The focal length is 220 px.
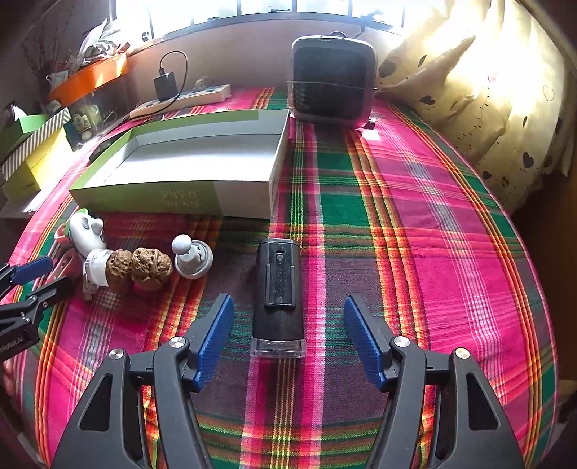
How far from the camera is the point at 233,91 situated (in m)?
0.45

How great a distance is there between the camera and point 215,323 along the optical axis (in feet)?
0.29

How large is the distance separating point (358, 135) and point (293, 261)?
8.92 inches

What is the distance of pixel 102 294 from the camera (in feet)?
0.41

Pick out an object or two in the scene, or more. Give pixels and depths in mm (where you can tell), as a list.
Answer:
- curtain (487,90)
- grey-white knob (193,259): 125 mm
- walnuts (141,268): 110 mm
- dark fan heater (333,82): 222 mm

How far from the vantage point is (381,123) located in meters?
0.31

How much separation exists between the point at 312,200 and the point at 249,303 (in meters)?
0.10

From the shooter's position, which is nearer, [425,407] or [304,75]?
[425,407]

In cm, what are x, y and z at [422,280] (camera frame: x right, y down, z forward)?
(9.5, 2.6, 13.2)

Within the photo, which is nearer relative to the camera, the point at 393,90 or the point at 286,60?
the point at 393,90

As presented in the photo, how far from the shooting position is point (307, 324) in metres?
0.12

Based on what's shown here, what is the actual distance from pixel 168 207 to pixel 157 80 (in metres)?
0.43

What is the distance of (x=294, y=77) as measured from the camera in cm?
23.4

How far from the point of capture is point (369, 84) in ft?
0.70

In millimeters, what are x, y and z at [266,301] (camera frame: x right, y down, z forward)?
(-10, 30, 109)

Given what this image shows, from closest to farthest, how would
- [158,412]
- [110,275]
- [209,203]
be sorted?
[158,412] < [110,275] < [209,203]

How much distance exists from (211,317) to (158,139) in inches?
11.60

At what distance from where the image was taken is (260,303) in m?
0.11
